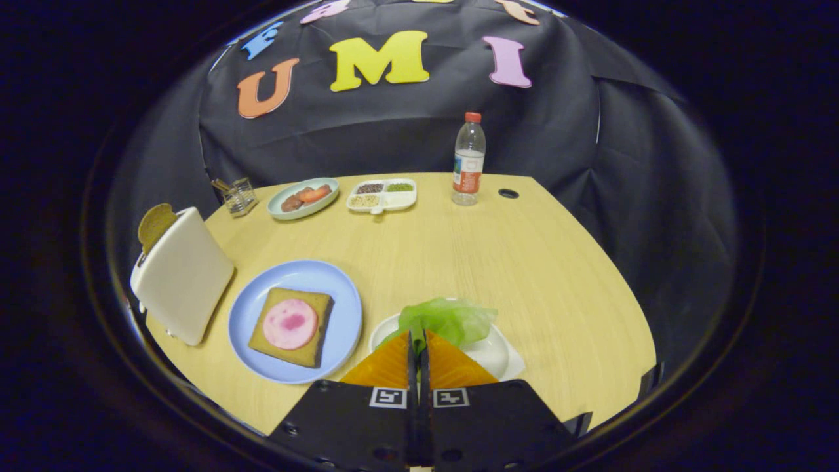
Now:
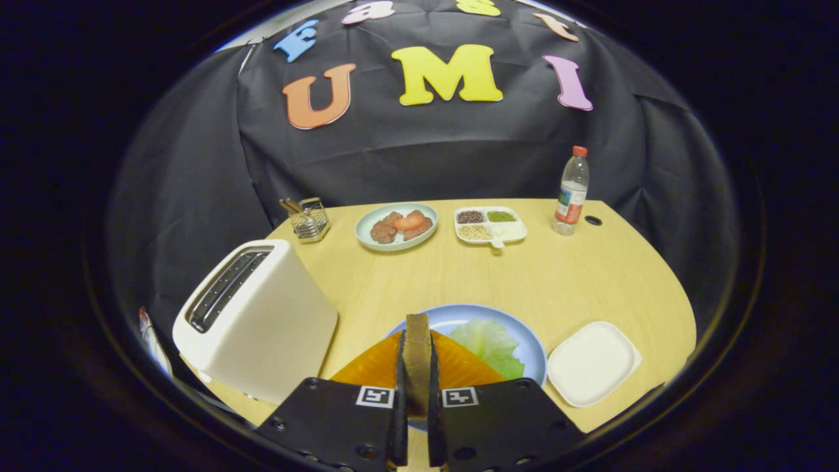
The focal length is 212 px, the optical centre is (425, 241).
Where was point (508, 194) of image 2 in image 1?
[427, 169]
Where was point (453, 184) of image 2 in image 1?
[374, 161]
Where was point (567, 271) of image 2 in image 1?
[446, 238]
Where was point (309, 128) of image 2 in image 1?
[253, 117]
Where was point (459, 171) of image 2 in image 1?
[379, 149]
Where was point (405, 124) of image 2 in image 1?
[334, 109]
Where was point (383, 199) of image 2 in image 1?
[311, 178]
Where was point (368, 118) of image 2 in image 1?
[302, 105]
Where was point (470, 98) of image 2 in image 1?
[396, 81]
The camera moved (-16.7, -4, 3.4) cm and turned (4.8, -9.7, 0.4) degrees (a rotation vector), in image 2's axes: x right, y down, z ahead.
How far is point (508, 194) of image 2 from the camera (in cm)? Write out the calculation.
Match in image 1: (427, 169)
Lens distortion: too large to triangulate
Estimated depth: about 74.4 cm
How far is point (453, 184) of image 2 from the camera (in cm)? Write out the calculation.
Match in image 1: (374, 161)
Lens distortion: too large to triangulate
Estimated depth: about 73.9 cm
